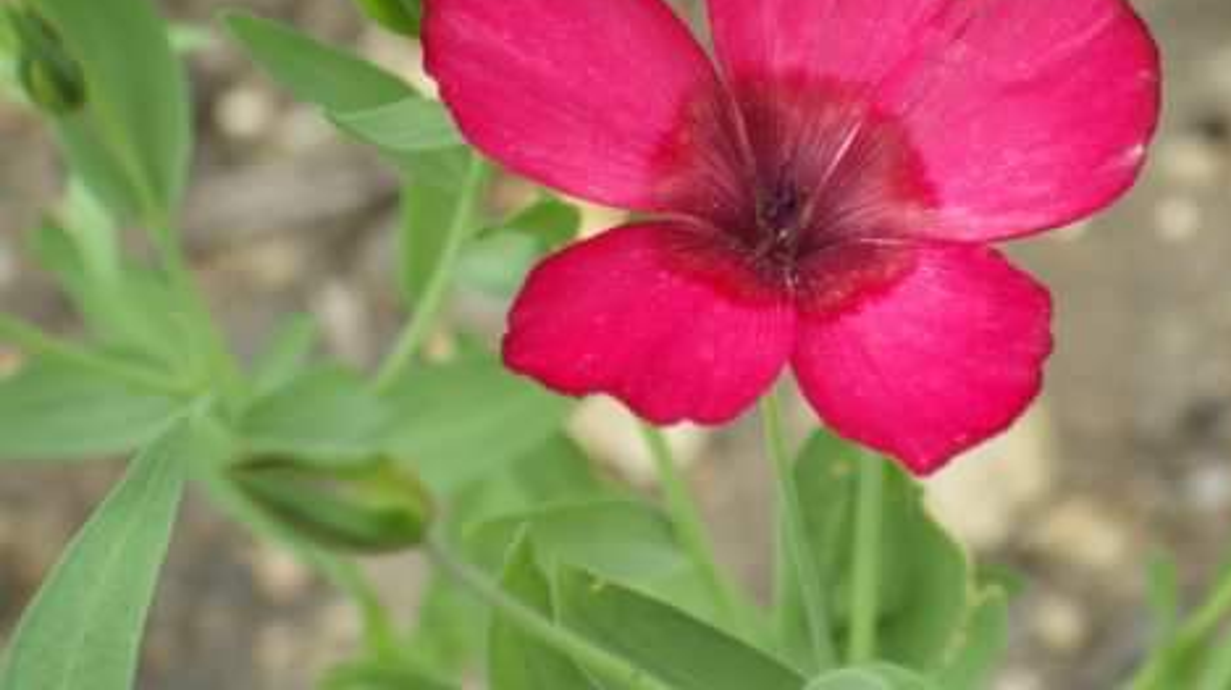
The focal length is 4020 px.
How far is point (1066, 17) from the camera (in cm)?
17.7
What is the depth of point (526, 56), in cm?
17.7
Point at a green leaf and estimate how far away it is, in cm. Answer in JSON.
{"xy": [103, 30], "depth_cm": 22.6}
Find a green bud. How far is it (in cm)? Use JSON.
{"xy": [339, 499], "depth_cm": 19.2}
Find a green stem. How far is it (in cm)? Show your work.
Location: (796, 533)
Endpoints: (767, 394), (828, 667)
Apparent size = sqrt((828 - 767)^2 + (667 - 394)^2) = 280 px
Real size: about 1.4 cm
Distance = focal length * real size / apparent size = 4020 * 1.4 / 280 = 20.1 cm
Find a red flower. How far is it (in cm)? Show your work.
Location: (801, 142)
Endpoints: (444, 95), (1132, 179)
Apparent size = sqrt((1132 - 444)^2 + (179 - 95)^2) = 693 px
Real size: about 3.1 cm
Distance = focal length * real size / apparent size = 4020 * 3.1 / 693 = 18.0 cm
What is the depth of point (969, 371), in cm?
17.2
